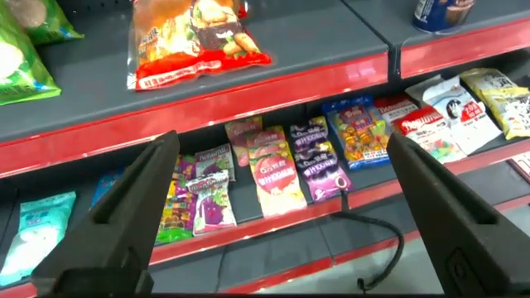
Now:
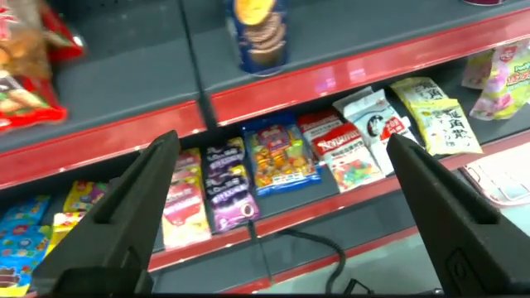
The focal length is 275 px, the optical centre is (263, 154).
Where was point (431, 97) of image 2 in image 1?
[501, 85]
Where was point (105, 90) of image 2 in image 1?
[291, 44]
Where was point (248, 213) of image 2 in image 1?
[341, 184]
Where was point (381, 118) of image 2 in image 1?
[459, 102]
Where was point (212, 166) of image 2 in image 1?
[298, 143]
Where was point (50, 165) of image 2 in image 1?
[258, 104]
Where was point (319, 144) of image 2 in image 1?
[403, 124]
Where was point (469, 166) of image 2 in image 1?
[520, 159]
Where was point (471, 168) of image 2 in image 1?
[522, 160]
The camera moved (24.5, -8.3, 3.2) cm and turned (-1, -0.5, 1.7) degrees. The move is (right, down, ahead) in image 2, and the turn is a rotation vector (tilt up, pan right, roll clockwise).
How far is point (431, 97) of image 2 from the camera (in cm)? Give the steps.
In image 1: (501, 85)
Lens distortion: small
Without the rotation = (501, 85) rotated by (1, 0.5, -1.7) degrees = (504, 72)
Disparity in x = 504 - 431 = 73 px
Pixels from centre = 504 - 263 = 241 px
Depth = (focal length * move right - pixels from centre * move ahead) / disparity = (275 * 24.5 - 241 * 3.2) / 73 = (6737.5 - 771.2) / 73 = 5966.3 / 73 = 81.7 cm
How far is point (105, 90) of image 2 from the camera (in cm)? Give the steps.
In image 1: (291, 44)
Lens distortion: small
Without the rotation = (291, 44) rotated by (1, 0.5, -1.7) degrees = (290, 37)
Disparity in x = 290 - 105 = 185 px
Pixels from centre = 290 - 263 = 27 px
Depth = (focal length * move right - pixels from centre * move ahead) / disparity = (275 * 24.5 - 27 * 3.2) / 185 = (6737.5 - 86.4) / 185 = 6651.1 / 185 = 36.0 cm
